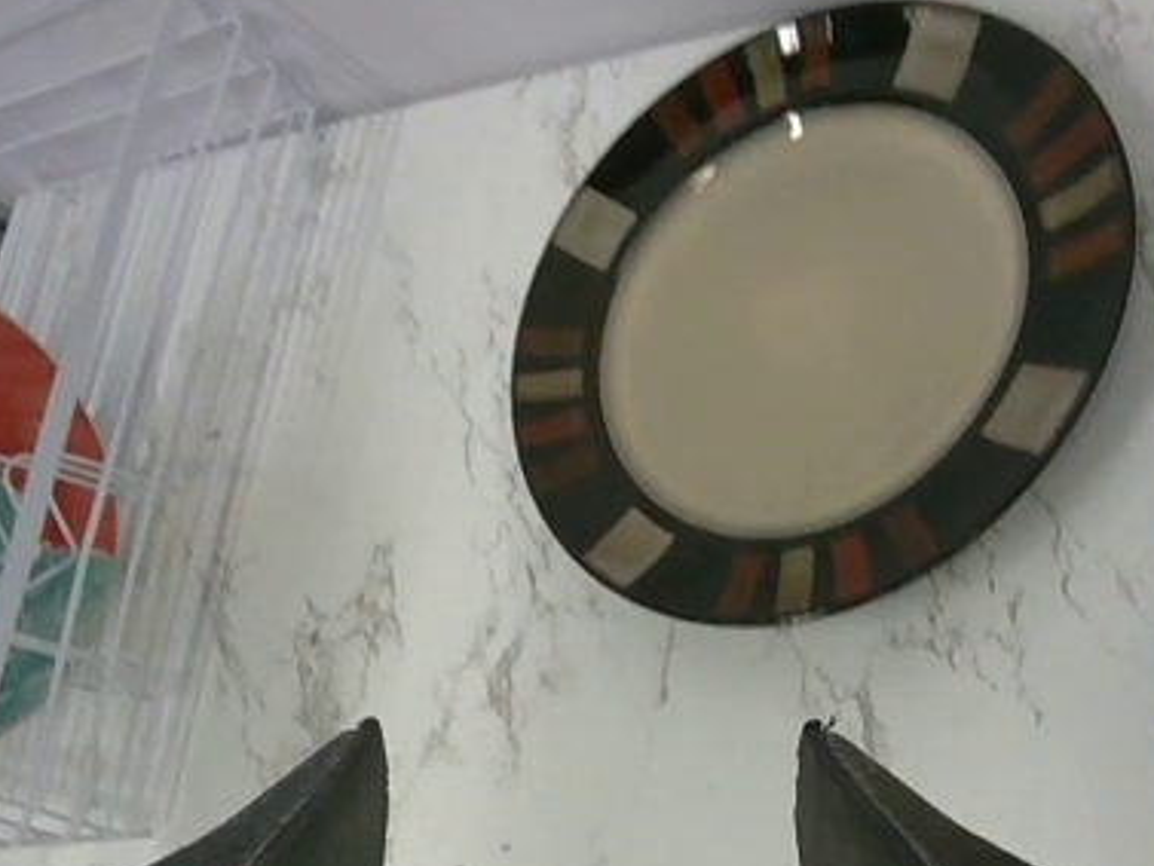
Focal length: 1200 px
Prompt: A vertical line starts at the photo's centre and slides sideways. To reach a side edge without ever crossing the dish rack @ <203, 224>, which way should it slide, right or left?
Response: Right

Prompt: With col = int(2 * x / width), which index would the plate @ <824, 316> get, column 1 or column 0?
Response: Column 1

